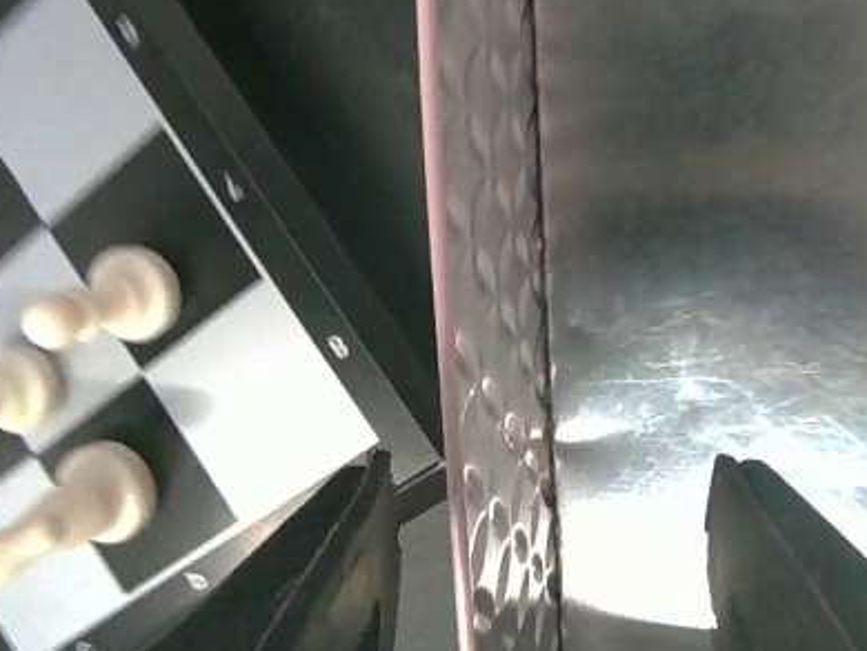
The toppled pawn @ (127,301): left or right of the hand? left
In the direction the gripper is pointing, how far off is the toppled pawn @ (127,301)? 4.6 centimetres
